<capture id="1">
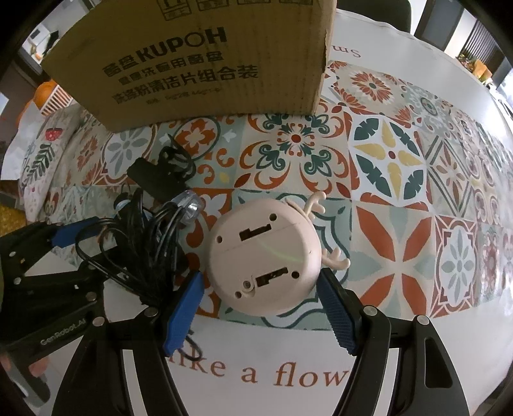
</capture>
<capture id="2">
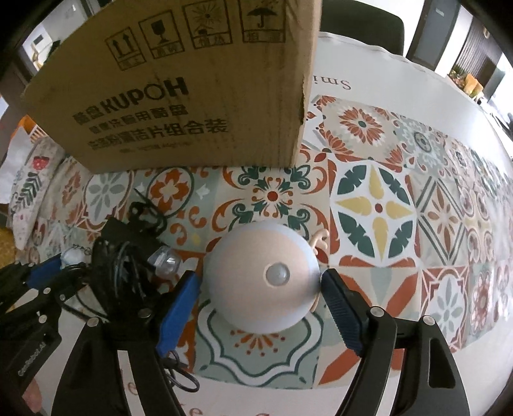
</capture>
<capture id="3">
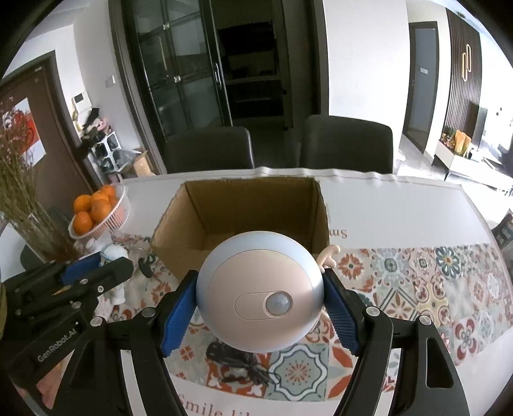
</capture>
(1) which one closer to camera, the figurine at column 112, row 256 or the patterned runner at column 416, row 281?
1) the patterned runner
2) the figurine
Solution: 2
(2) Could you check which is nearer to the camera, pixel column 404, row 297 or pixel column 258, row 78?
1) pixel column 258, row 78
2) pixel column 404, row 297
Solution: 2
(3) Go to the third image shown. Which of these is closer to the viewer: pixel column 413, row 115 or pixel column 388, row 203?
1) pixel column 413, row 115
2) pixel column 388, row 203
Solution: 2
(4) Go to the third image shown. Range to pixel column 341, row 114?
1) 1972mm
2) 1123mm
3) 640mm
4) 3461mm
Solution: 2
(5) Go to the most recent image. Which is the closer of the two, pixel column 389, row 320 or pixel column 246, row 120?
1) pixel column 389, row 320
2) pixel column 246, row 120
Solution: 1
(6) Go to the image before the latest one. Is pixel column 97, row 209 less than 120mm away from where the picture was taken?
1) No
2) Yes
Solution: 1
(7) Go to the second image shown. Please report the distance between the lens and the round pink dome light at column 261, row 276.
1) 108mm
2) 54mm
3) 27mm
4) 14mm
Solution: 1
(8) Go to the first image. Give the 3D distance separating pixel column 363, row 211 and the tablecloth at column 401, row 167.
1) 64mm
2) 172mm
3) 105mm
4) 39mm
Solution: 1
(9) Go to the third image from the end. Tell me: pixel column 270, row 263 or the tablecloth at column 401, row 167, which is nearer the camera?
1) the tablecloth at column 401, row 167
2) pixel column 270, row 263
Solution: 2
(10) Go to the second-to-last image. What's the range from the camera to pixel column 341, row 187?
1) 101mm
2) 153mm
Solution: 2
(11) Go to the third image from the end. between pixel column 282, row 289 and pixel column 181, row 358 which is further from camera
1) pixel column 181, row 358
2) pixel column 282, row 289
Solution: 1
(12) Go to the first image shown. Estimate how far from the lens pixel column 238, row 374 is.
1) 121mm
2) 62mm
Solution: 1
